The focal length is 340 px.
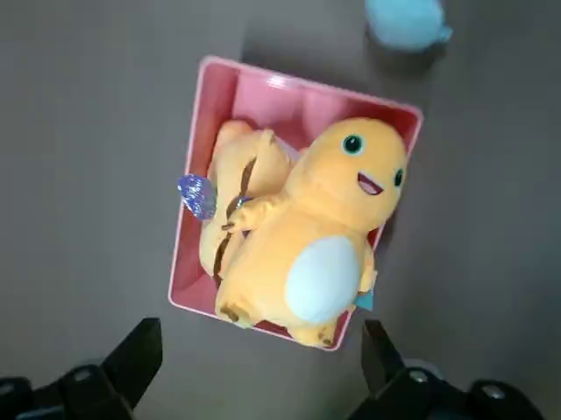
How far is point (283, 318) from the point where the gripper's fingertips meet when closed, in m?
0.18

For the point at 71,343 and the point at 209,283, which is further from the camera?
the point at 71,343

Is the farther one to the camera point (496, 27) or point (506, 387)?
point (496, 27)

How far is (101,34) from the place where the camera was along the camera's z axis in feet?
1.52

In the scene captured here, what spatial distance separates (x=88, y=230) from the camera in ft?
1.84

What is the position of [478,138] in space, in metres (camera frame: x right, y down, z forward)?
(0.254, -0.099, 0.437)

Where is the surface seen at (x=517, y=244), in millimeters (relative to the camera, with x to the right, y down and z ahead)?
(328, 42, 470)

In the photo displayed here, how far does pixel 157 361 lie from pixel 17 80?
56.1 cm

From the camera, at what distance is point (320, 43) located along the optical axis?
0.43m

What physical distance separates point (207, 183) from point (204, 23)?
22.2 centimetres

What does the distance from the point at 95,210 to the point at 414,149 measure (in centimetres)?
49.4

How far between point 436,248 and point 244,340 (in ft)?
1.13

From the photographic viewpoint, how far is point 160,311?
58.9 centimetres

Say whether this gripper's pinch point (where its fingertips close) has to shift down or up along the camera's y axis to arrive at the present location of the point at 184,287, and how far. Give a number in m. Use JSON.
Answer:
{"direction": "down", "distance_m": 0.054}

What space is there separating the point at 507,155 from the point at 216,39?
41.0cm

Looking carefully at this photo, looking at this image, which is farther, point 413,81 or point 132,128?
point 132,128

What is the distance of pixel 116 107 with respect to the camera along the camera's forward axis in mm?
491

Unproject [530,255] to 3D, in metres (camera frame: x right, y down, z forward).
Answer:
(0.348, 0.058, 0.472)

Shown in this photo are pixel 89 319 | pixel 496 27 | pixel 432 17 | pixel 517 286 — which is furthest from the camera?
pixel 89 319

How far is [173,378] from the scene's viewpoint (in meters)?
0.63

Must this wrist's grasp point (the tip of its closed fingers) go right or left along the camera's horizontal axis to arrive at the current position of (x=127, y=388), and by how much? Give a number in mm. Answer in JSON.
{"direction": "left", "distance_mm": 43}

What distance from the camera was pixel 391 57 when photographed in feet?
1.39

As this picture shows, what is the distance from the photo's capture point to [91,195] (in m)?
0.54

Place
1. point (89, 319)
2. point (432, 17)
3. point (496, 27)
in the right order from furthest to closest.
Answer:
point (89, 319) > point (496, 27) > point (432, 17)

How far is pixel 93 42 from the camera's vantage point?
468 mm

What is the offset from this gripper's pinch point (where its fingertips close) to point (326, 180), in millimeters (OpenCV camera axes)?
(49, -82, 157)

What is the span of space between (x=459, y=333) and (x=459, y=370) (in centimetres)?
6.9
